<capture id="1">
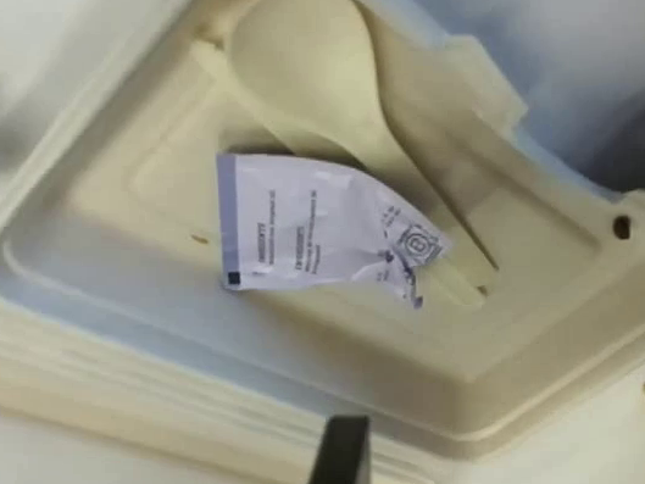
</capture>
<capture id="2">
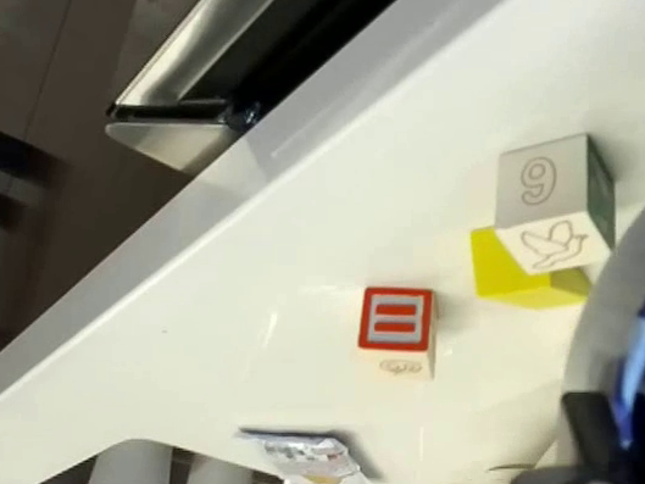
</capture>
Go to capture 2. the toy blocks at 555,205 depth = 272 millimetres
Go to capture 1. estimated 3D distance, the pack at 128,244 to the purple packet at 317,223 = 59 millimetres
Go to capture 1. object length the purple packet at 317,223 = 73 millimetres
